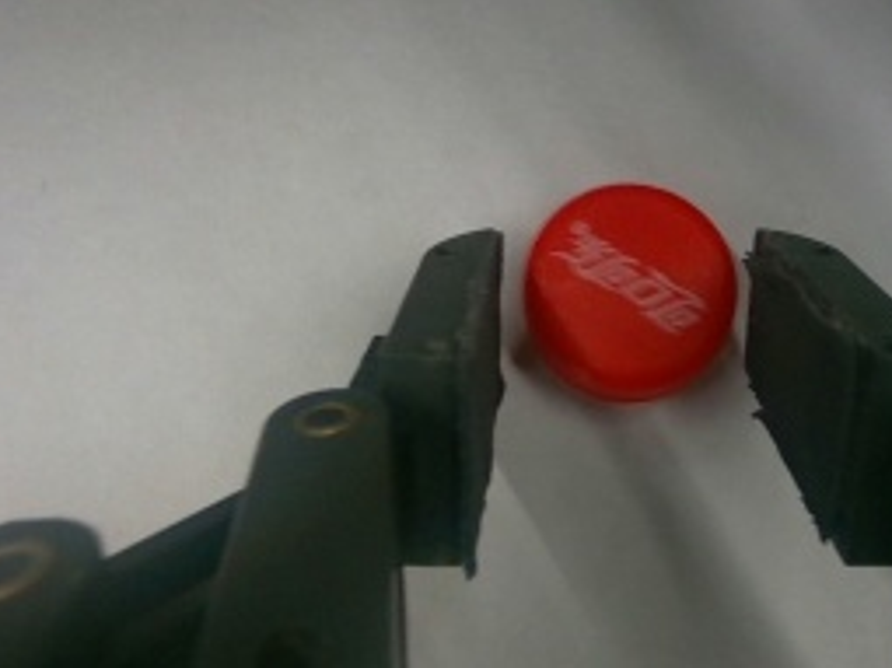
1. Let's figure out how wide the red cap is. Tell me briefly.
About 2.5 cm across.
